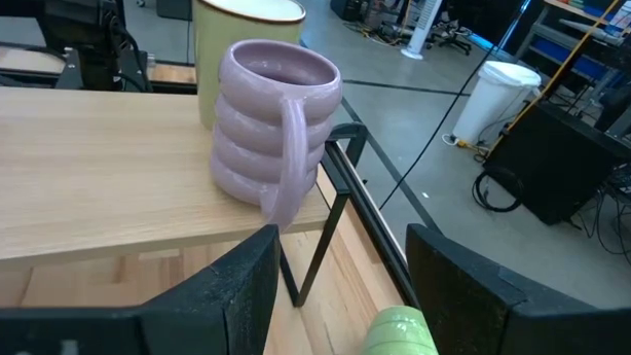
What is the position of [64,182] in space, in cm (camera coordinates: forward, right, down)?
(23.9, -18.2, 0.4)

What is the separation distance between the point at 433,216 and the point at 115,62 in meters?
1.856

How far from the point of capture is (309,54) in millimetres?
252

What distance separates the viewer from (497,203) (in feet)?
7.528

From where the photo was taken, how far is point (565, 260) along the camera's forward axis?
203.4 centimetres

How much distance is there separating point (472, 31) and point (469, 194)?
3509 millimetres

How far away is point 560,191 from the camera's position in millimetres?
2096

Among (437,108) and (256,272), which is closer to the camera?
(256,272)

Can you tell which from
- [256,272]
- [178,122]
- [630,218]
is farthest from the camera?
[630,218]

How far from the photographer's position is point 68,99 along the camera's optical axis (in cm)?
31.0

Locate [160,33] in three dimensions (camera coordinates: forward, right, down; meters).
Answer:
(2.954, -1.380, -1.285)

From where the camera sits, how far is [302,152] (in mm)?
185

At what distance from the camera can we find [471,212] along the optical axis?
2141 millimetres

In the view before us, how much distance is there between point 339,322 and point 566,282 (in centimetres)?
212.2

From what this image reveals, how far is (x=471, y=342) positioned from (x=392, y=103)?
10.107ft

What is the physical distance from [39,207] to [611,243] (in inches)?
121.45

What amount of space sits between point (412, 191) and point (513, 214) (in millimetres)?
750

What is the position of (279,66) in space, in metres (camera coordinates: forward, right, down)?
(0.260, -0.028, -0.087)

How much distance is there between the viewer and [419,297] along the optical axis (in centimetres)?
9.5

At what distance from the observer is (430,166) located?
2407mm

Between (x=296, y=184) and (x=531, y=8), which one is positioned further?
(x=531, y=8)

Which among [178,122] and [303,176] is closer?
[303,176]

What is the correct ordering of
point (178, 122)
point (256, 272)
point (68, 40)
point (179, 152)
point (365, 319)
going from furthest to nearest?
point (68, 40), point (365, 319), point (178, 122), point (179, 152), point (256, 272)
